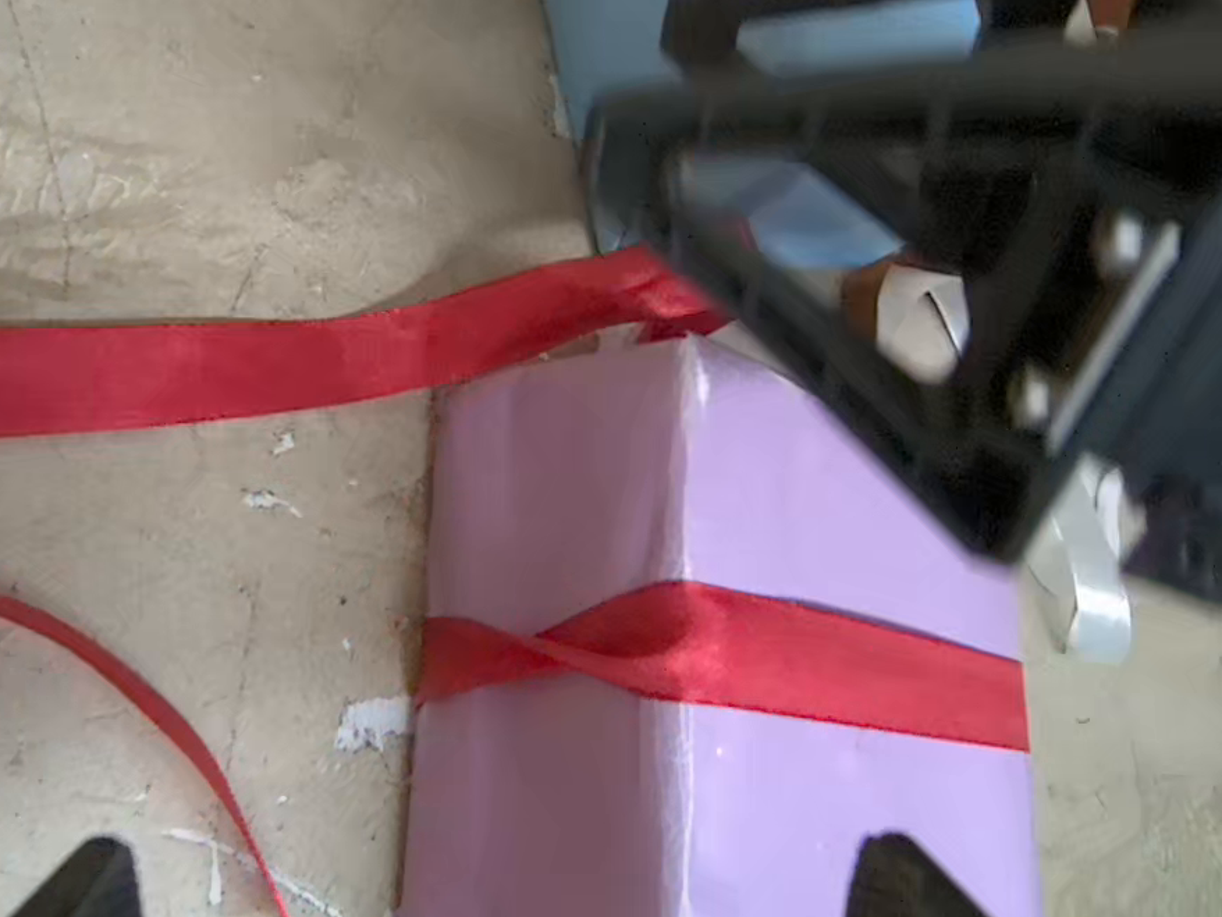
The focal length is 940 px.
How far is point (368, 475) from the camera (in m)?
0.22
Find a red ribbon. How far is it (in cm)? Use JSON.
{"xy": [736, 663], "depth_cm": 16.6}
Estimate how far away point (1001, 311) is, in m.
0.12
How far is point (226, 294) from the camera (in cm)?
20.7
